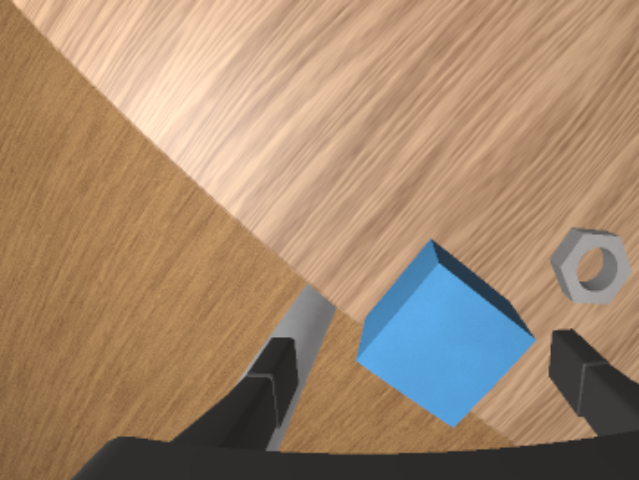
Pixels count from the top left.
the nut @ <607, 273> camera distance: 0.191 meters
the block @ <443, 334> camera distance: 0.168 meters
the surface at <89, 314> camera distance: 1.271 meters
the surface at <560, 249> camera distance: 0.196 meters
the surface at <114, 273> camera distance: 1.228 meters
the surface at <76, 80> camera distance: 1.151 meters
